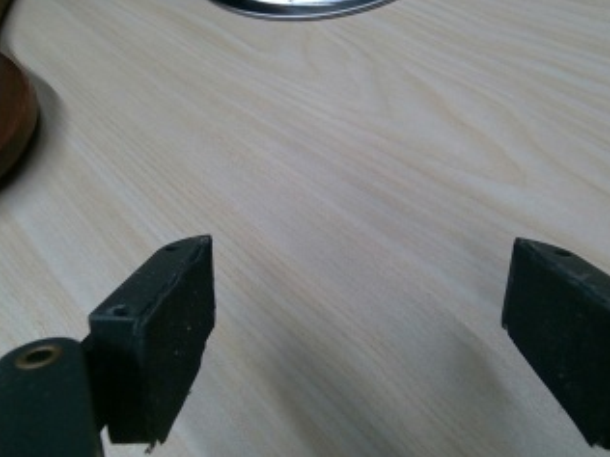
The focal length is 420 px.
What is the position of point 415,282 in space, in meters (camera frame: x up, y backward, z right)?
(-0.017, -0.127, 0.034)

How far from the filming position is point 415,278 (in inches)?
5.04

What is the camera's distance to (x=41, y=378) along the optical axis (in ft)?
0.180

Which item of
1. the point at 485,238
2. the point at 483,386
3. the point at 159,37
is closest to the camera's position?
the point at 483,386

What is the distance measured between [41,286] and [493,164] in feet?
0.526

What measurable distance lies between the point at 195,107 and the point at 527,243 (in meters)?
0.144

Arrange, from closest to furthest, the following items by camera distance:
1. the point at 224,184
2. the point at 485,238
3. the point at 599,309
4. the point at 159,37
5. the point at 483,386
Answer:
the point at 599,309 → the point at 483,386 → the point at 485,238 → the point at 224,184 → the point at 159,37

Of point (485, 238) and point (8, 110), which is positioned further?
point (8, 110)

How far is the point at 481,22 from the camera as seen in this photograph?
0.190 meters

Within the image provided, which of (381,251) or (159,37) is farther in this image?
(159,37)

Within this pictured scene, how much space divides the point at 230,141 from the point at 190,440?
4.18 inches

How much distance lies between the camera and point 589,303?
0.067 metres

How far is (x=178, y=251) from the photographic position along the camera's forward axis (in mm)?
82

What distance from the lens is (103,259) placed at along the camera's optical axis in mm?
145

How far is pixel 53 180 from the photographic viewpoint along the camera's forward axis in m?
0.167

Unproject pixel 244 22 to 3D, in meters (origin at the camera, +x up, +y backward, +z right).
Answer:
(0.103, -0.209, -0.030)

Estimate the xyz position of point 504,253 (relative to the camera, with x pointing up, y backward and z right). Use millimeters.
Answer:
(-8, -129, 62)

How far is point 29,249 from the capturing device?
150mm

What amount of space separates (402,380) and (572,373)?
0.049 meters

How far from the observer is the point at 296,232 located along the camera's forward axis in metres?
0.141

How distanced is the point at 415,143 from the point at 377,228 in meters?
0.040

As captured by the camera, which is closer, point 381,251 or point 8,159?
point 381,251

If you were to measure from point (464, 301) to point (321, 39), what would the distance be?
0.137 m
